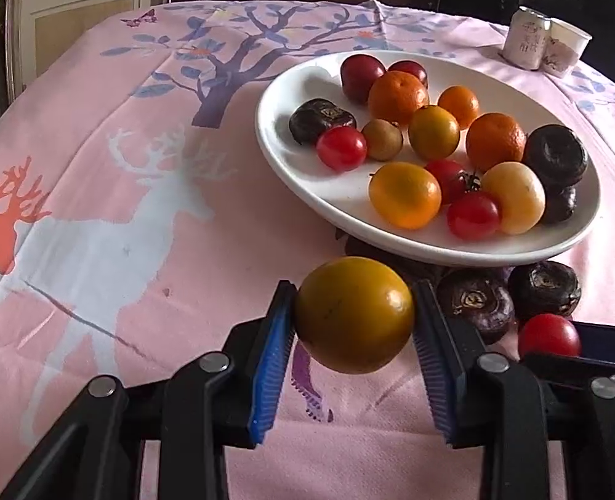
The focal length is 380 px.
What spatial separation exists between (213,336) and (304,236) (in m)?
0.077

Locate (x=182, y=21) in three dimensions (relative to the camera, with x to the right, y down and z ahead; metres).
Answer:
(-0.193, -0.321, 0.458)

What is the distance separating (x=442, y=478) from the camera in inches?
5.04

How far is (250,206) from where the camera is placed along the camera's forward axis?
0.224 meters

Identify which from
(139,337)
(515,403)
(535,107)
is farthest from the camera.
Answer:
(535,107)

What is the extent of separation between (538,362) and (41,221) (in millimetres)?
279

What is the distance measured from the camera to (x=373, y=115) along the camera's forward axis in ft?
0.894

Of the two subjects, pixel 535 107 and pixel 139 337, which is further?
pixel 535 107

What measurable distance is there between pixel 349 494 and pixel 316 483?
0.014 m

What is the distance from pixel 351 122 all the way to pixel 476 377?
21.2 centimetres

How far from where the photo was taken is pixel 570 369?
120 millimetres

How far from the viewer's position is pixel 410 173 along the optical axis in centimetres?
19.3

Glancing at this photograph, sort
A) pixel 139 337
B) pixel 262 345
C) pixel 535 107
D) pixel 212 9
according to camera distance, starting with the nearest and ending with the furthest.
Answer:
pixel 262 345
pixel 139 337
pixel 535 107
pixel 212 9

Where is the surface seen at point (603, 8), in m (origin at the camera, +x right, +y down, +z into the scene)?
(1.142, -0.909, 0.904)

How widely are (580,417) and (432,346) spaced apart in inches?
1.69

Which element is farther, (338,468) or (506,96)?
(506,96)

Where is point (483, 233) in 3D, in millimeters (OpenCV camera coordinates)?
(97, -8, 194)

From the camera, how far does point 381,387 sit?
157mm

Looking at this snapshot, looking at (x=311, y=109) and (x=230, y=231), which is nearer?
(x=230, y=231)

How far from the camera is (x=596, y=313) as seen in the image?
0.590 feet

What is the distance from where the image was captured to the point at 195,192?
9.00 inches

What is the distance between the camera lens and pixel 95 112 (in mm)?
280

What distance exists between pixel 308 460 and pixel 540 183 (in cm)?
19.2
